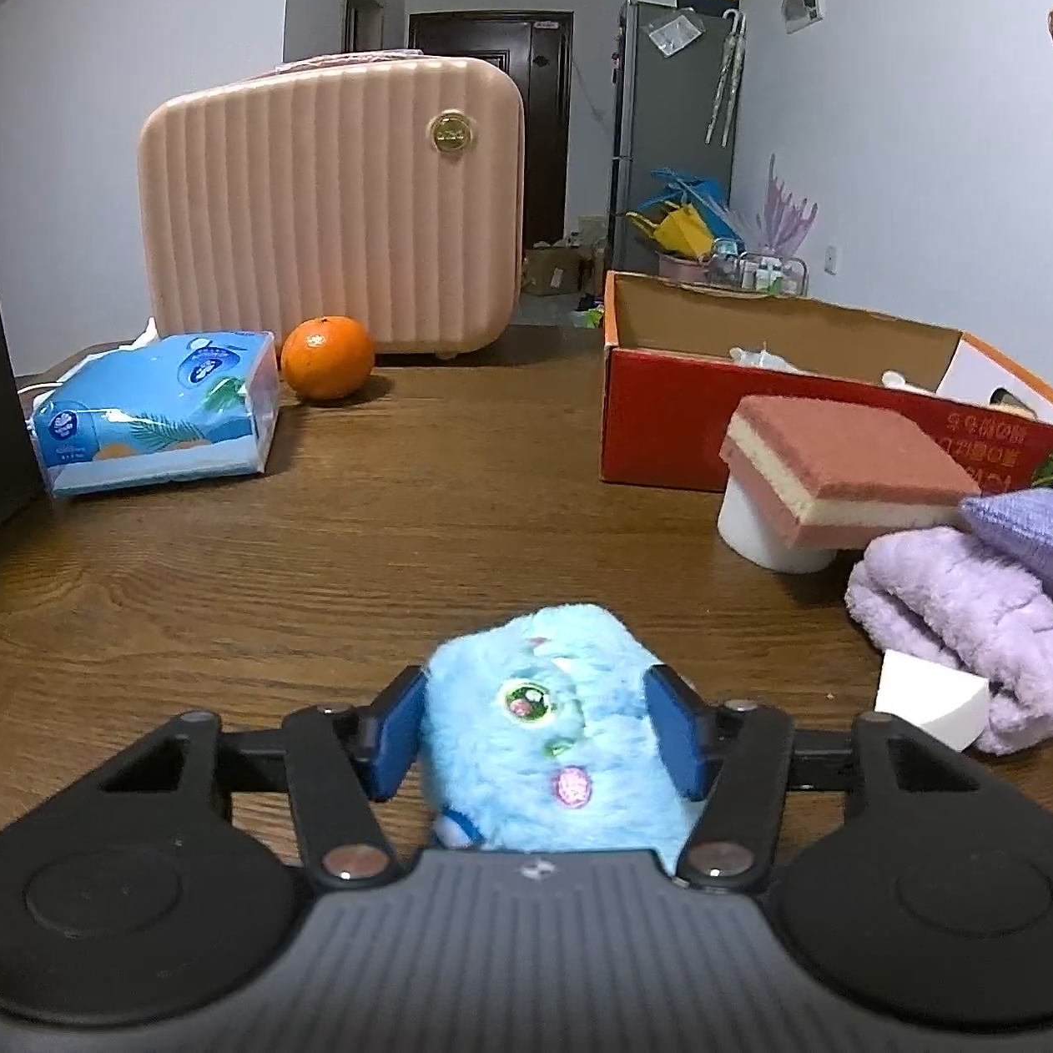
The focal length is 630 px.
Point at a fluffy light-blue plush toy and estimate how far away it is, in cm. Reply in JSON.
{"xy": [541, 753], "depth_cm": 11.7}
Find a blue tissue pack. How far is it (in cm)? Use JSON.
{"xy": [184, 406], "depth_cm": 27.6}
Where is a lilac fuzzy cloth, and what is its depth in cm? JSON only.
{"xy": [935, 595], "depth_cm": 17.9}
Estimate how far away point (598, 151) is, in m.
3.928
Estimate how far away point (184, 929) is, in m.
0.043
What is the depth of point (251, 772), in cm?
9.1
